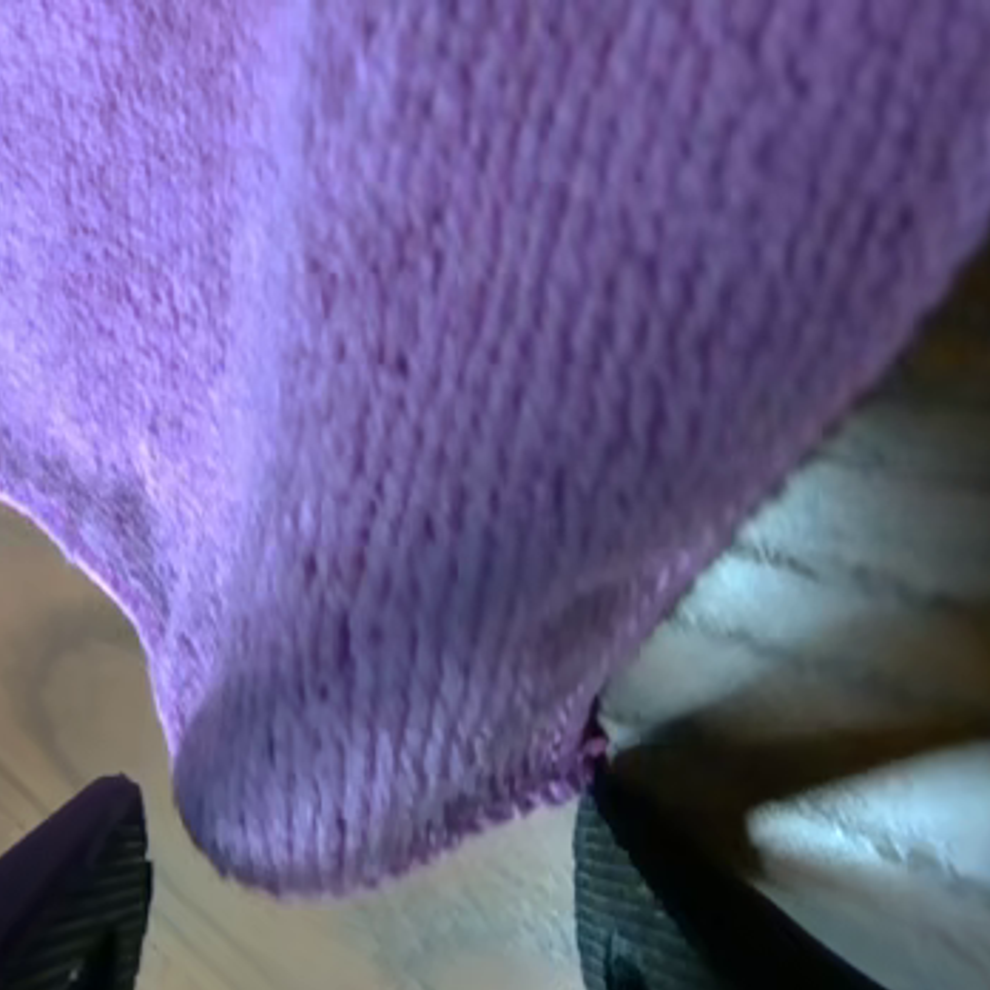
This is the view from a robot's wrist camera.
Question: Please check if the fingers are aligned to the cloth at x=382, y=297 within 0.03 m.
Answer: Nope

